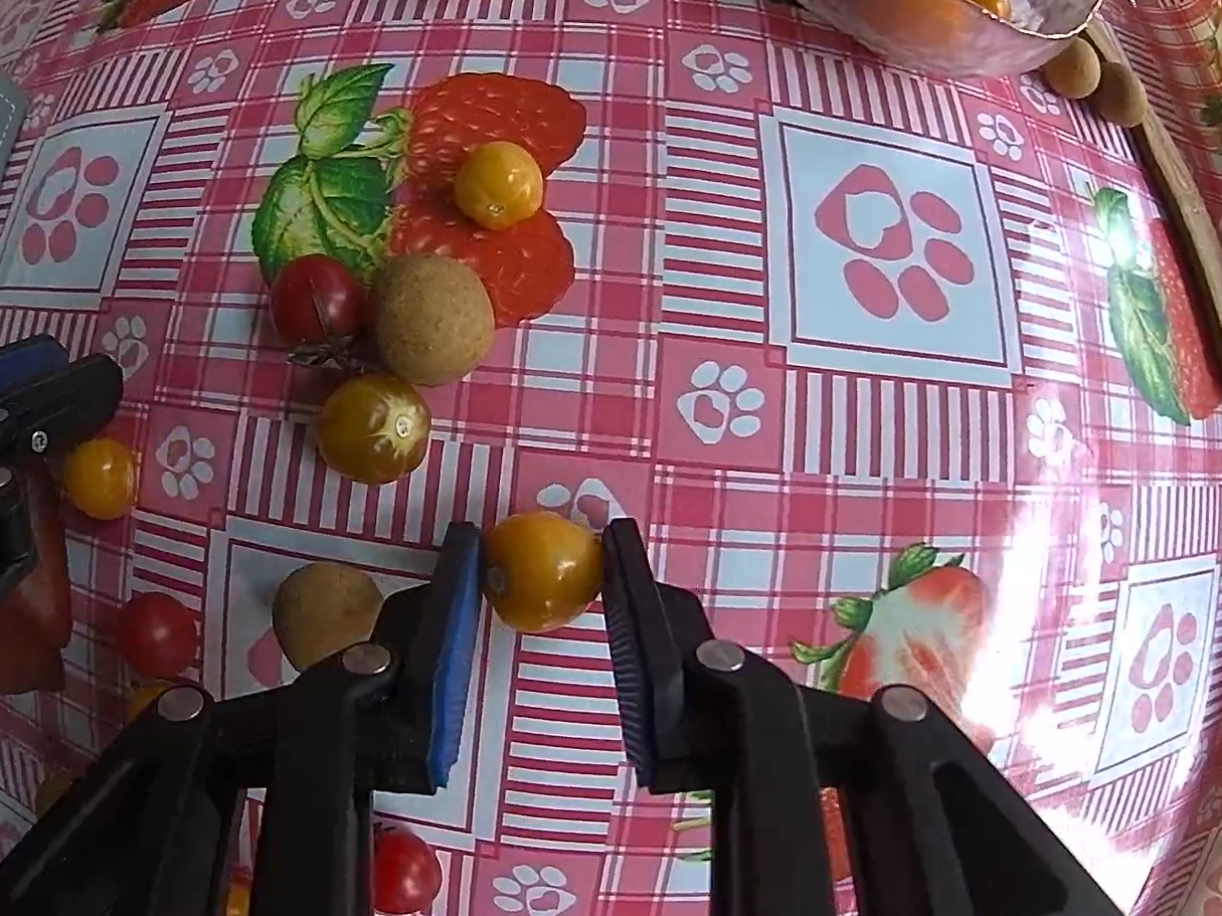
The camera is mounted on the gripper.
[request] If this photo were flipped top-to-bottom, would the red tomato @ [159, 640] appear to the right or left of the brown fruit @ [432, 310]?
A: right
B: left
[reply] B
[request] Placing cropped thumbnails of the yellow tomato @ [544, 572] and the red tomato @ [159, 640] side by side in their original left-to-right order, which would be at the right end, the yellow tomato @ [544, 572] or the red tomato @ [159, 640]?
A: the red tomato
B: the yellow tomato
[reply] B
